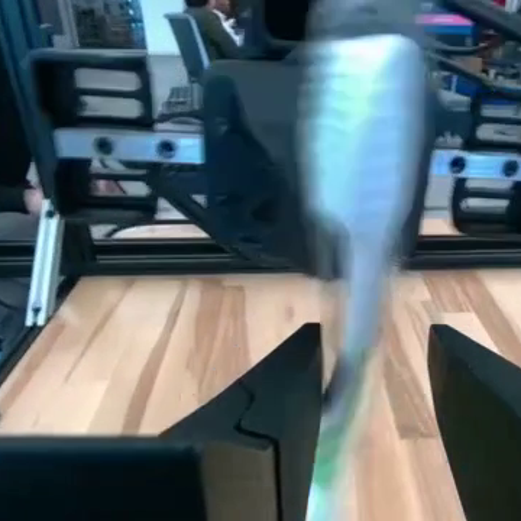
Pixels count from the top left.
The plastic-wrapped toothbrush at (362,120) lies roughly 0.050 meters from the fingertips.
